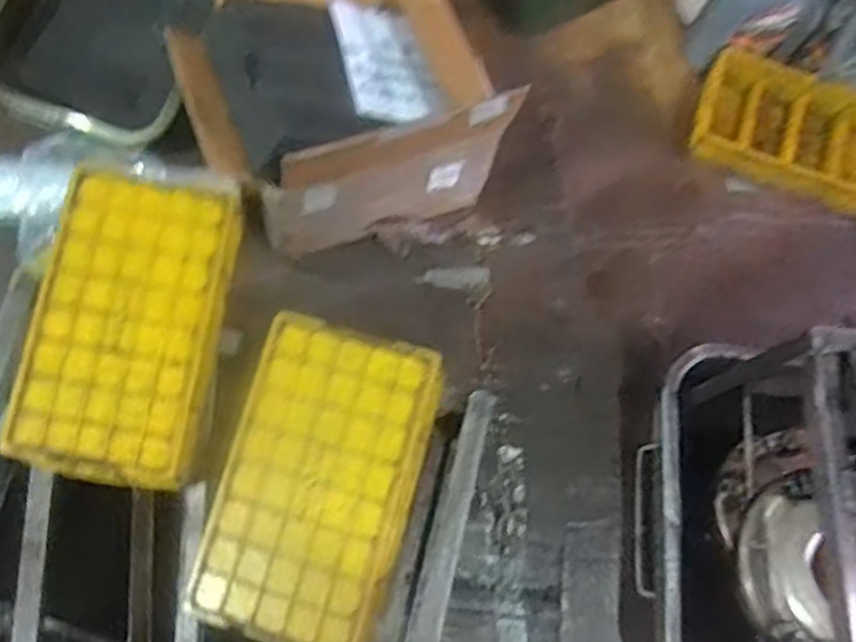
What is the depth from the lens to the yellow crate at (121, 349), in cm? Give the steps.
Opposite edges: (160, 182), (86, 481)
Physical span parallel to the image plane ≈ 35.4 cm
Span in pixels = √((160 - 86)² + (481 - 182)²) = 308 px
Focal length ≈ 830 px
Distance = focal length · physical span / span in pixels = 830 · 35.4 / 308 = 95.4 cm
